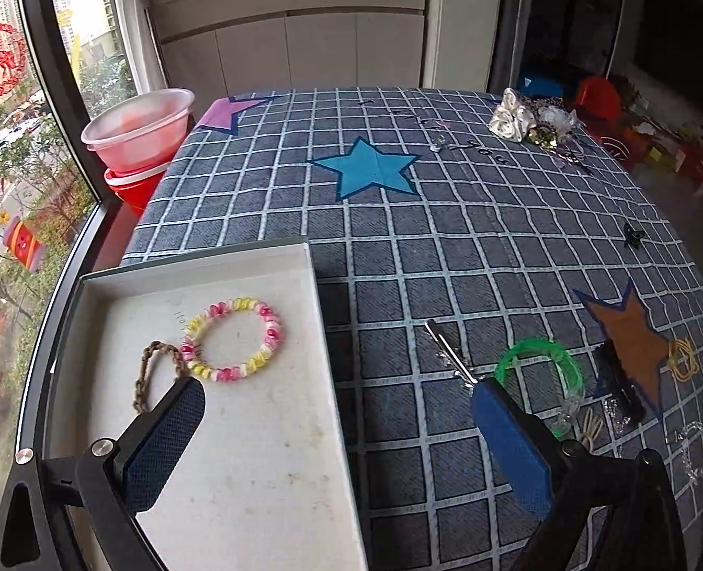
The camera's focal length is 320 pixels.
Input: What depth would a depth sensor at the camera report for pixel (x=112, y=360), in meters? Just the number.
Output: 0.201
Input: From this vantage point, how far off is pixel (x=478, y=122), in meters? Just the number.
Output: 0.446
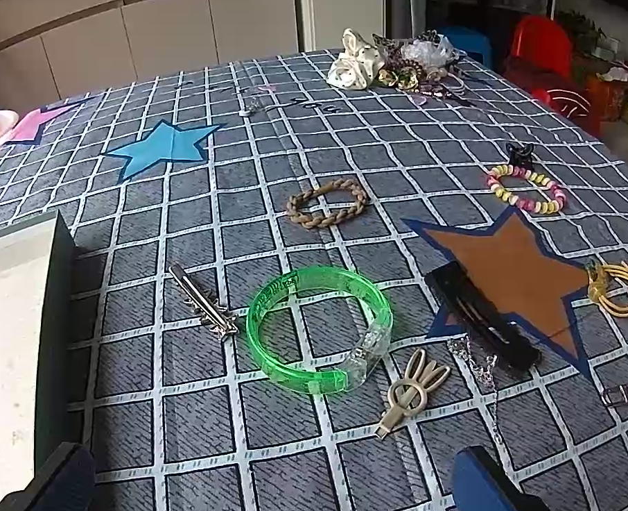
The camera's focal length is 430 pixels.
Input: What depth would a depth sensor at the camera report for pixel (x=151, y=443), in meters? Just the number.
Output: 0.175
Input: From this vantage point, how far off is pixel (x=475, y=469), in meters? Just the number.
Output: 0.087
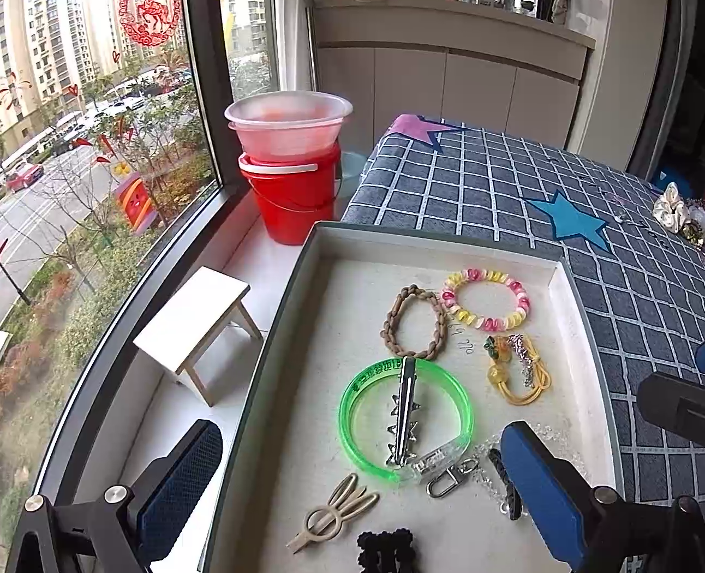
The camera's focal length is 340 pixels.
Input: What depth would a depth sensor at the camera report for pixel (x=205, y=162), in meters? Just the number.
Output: 1.055
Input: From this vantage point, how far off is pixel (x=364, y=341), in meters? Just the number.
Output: 0.224
